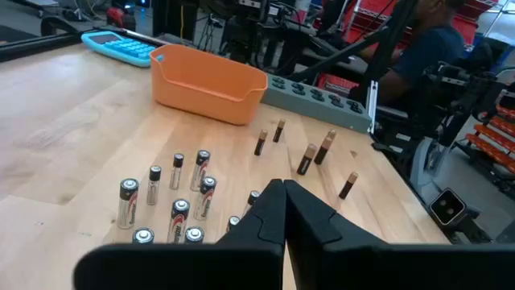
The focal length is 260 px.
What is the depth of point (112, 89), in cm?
45.5
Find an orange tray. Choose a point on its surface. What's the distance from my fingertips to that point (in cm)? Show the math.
Where the fingertips would meet: pixel (283, 193), depth ≈ 11.0 cm
Orange tray: pixel (222, 80), depth ≈ 55.0 cm
Ahead = object depth − fingertip depth = 55.0 − 11.0 = 44.0 cm
Right of the fingertips ≈ -8.8 cm
Down from the fingertips ≈ -16.1 cm
Total distance = √(ahead² + right² + down²) = √(44.0² + (-8.8)² + (-16.1)²) = 47.7 cm
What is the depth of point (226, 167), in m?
0.362
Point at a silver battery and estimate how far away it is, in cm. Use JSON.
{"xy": [203, 155], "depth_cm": 28.7}
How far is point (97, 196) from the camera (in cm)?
25.8
